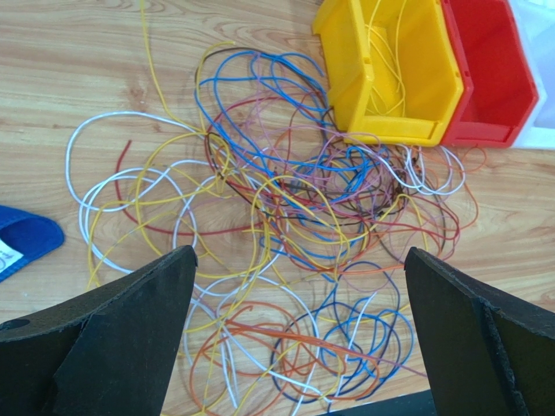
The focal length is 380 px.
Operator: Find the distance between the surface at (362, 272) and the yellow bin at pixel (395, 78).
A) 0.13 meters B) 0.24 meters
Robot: B
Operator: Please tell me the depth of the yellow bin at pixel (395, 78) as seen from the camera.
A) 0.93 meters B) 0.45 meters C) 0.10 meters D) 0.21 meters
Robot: B
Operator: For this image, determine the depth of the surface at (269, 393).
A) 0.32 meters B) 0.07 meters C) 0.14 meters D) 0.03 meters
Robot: A
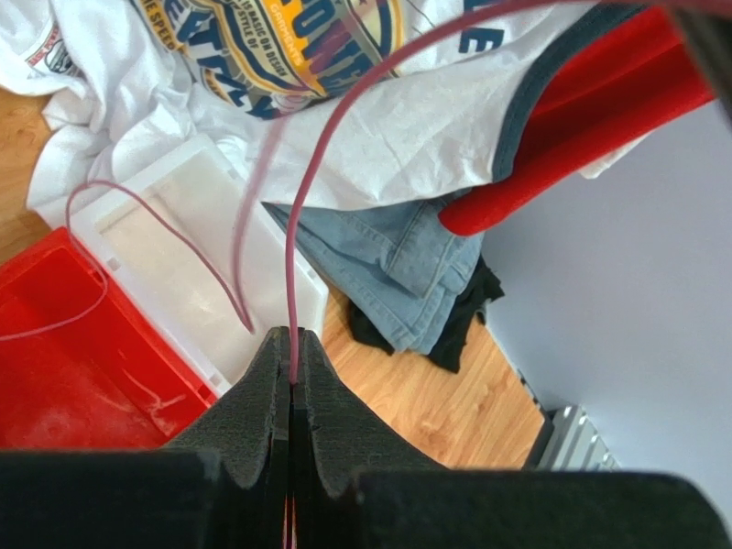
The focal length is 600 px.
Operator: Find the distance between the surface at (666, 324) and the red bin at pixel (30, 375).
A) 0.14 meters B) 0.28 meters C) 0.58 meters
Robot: C
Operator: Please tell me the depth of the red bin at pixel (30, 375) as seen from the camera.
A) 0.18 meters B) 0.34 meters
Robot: B
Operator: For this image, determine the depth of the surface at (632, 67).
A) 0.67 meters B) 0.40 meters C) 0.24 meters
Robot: B
